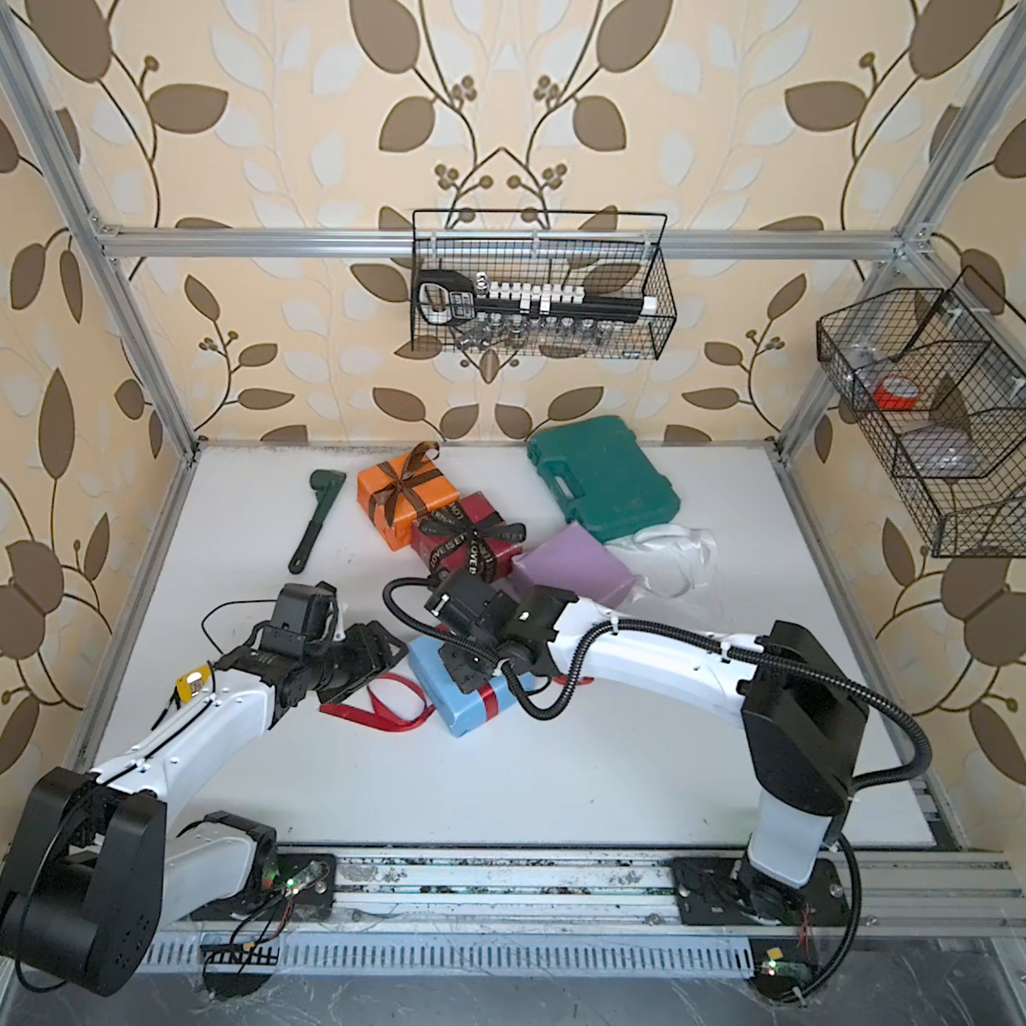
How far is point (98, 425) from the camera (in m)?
1.002
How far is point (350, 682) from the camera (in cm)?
77.8
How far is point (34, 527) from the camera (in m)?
0.834
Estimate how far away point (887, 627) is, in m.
0.988
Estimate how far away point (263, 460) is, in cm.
121.9
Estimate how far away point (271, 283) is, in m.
0.999
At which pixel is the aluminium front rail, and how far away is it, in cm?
(437, 894), 76.2 cm
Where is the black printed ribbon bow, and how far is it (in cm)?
(439, 523), 99.9 cm
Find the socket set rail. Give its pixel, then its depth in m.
(443, 297), 0.859 m
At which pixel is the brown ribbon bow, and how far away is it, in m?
(416, 471), 1.085 m
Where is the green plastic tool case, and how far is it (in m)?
(597, 471), 1.128 m
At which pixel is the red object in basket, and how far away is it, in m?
(893, 393), 0.818 m
